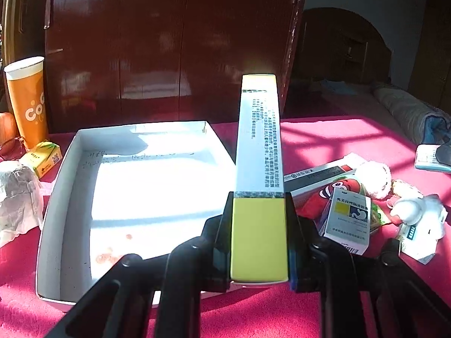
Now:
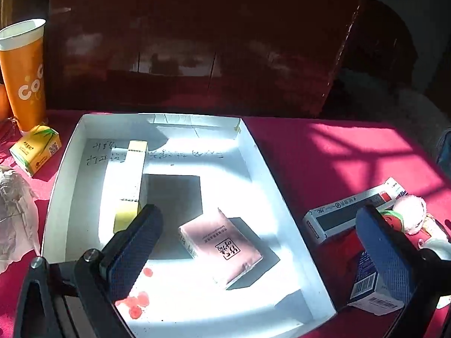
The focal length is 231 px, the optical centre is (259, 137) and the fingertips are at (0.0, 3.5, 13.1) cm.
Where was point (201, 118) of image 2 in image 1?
[174, 125]
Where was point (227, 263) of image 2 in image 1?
[192, 224]
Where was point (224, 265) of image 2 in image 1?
[189, 225]
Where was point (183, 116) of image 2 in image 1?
[159, 125]
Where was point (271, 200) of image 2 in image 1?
[233, 179]
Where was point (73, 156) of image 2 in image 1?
[72, 160]
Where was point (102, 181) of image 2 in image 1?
[95, 179]
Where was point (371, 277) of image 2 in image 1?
[326, 222]
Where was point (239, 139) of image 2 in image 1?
[207, 139]
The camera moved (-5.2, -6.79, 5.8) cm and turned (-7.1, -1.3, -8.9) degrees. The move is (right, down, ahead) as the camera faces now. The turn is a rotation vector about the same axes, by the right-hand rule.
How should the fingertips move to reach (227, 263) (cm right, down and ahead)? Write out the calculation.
Match in image 1: (192, 224)
Lens distortion: too large to triangulate
Depth by eye: about 19.0 cm
Right of the camera: about -3.0 cm
Down from the camera: about 11.7 cm
From the fingertips = (right, down, depth) - fingertips = (-3.0, 11.7, 19.0) - (0.0, 3.5, 13.1) = (-3.0, 8.2, 5.9) cm
Would closing now pinch that exact spot? no
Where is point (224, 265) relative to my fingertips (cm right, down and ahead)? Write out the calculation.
Match in image 1: (189, 225)
Lens distortion: too large to triangulate
Depth by eye: about 18.8 cm
Right of the camera: about -3.3 cm
Down from the camera: about 11.8 cm
From the fingertips = (right, down, depth) - fingertips = (-3.3, 11.8, 18.8) - (0.0, 3.5, 13.1) = (-3.3, 8.3, 5.7) cm
Would closing now pinch that exact spot? no
